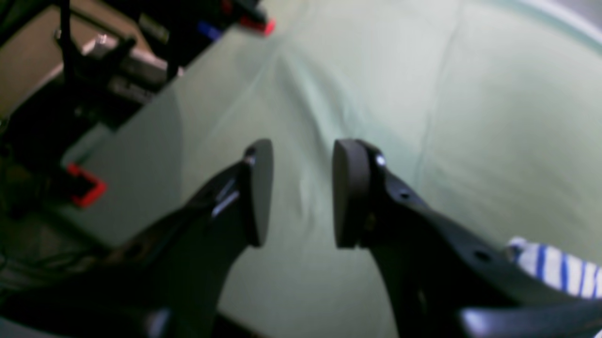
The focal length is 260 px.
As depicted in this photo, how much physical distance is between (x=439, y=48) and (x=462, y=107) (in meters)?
0.125

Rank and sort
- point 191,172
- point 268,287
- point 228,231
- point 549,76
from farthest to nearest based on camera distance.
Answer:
point 549,76, point 191,172, point 268,287, point 228,231

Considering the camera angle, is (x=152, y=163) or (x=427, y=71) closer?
(x=152, y=163)

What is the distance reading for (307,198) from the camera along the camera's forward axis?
269mm

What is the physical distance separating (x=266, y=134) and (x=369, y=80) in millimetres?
169

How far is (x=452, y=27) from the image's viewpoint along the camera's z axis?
428 millimetres

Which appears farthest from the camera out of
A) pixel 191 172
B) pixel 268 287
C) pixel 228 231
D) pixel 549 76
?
pixel 549 76

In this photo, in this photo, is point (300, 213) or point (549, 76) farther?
point (549, 76)

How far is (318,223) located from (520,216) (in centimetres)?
21.0

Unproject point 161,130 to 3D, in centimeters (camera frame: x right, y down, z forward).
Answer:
(-17.5, -5.0, 30.8)

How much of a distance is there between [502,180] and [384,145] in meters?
0.133

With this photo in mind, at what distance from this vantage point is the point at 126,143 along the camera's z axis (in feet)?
0.973

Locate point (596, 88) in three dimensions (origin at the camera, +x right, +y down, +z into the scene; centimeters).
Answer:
(41.0, -11.8, 35.1)

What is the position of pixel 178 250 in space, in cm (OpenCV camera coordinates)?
(-3.2, 2.0, 6.3)

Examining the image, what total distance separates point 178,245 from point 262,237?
0.045m

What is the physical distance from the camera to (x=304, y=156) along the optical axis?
0.970 ft

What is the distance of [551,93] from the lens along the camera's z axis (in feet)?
1.136

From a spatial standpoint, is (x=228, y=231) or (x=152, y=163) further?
(x=152, y=163)

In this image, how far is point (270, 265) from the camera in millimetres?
236

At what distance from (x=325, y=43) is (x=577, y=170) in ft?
1.195

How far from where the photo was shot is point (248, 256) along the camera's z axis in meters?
0.240

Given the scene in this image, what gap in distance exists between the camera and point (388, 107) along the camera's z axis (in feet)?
1.098

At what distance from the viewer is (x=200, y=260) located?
0.072 m
